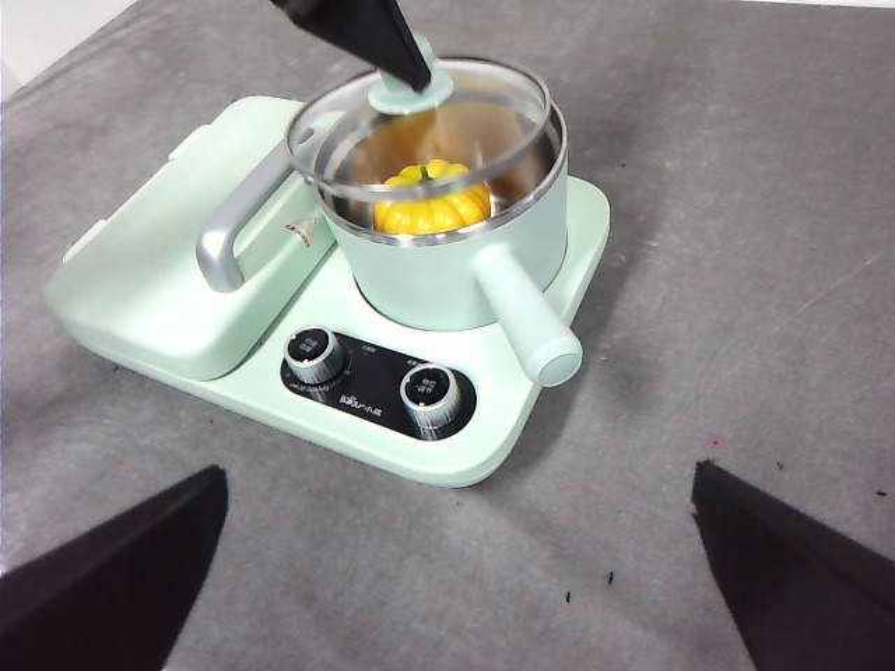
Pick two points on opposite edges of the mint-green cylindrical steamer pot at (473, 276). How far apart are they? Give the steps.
True size ~ 14.2 cm
Opposite edges: (334, 233), (565, 217)
Apparent size = sqrt((565 - 334)**2 + (233 - 217)**2) = 232 px
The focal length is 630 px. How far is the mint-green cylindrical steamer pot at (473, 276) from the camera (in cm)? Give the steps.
Depth = focal length * true size / apparent size = 630 * 14.2 / 232 = 38.6 cm
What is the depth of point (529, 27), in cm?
72.0
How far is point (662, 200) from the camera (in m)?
0.52
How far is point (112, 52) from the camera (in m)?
0.85
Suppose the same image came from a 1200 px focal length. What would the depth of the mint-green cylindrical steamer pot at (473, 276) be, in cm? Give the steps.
Depth = focal length * true size / apparent size = 1200 * 14.2 / 232 = 73.4 cm
